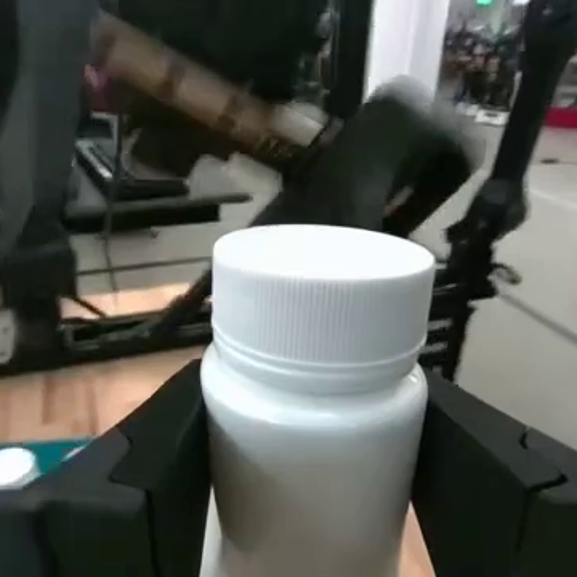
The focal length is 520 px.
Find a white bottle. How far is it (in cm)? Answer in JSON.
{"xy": [314, 387], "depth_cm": 7.8}
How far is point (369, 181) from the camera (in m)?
0.165
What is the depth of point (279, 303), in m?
0.076
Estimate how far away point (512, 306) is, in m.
2.622
